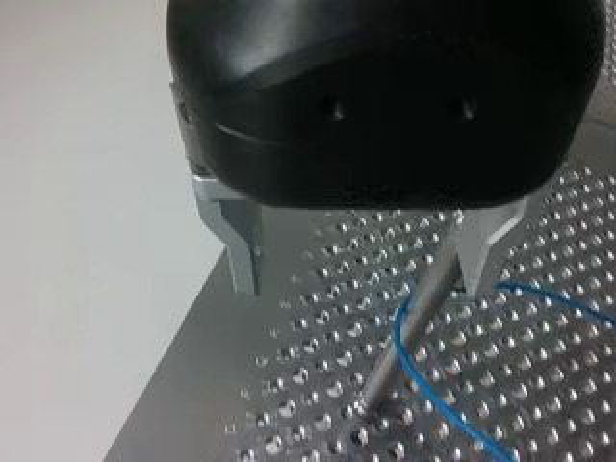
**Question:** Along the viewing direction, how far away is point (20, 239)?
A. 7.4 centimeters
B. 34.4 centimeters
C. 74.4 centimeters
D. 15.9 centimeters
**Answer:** B

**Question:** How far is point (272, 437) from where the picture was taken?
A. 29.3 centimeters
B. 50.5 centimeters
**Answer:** A

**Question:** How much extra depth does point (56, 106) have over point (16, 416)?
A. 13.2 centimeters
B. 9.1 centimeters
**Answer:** A

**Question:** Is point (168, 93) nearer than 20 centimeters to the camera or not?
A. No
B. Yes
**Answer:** A

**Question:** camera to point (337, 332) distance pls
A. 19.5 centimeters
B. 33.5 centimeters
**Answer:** B

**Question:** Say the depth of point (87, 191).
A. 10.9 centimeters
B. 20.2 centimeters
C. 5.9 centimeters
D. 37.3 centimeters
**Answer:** D

